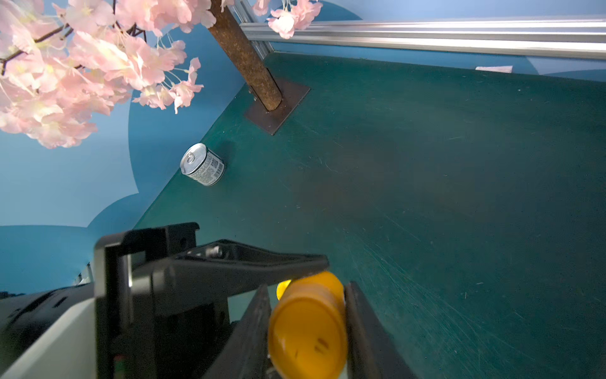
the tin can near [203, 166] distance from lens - 47.4 centimeters
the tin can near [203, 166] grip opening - 9.9 centimeters
